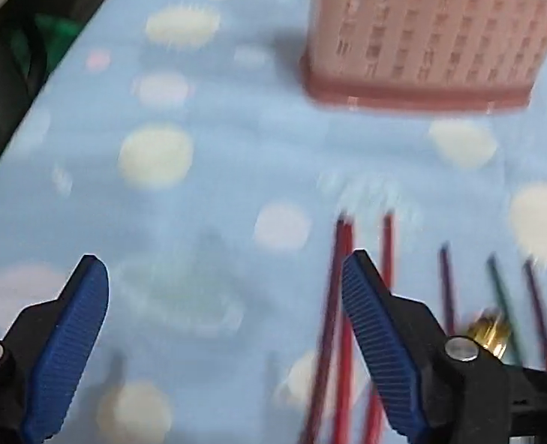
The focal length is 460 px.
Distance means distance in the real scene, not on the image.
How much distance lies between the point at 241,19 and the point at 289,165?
0.160m

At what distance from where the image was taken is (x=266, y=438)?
19.6 cm

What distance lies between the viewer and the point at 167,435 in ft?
0.631

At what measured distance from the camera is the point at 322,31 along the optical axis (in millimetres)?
267

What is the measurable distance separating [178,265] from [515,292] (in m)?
0.190

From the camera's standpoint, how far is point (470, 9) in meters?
0.242

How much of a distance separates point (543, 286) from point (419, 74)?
0.160 metres

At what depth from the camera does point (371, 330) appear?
103 mm

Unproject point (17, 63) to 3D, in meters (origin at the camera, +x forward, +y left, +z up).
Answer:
(0.514, 0.337, 0.200)

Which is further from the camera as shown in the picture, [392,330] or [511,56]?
[511,56]

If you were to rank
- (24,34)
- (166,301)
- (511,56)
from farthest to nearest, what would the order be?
1. (24,34)
2. (511,56)
3. (166,301)

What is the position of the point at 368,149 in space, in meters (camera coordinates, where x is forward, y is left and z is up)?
(0.288, -0.061, 0.045)

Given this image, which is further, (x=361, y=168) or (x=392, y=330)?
(x=361, y=168)

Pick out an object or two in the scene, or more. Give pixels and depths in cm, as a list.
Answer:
- blue dotted tablecloth [223,115]: 29.6 cm
- pink perforated utensil basket [432,4]: 24.0 cm
- red chopsticks [341,403]: 20.6 cm

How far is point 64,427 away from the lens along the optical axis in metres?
0.186

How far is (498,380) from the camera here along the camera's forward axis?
74 millimetres

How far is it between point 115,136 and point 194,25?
135mm

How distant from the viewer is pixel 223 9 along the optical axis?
367mm
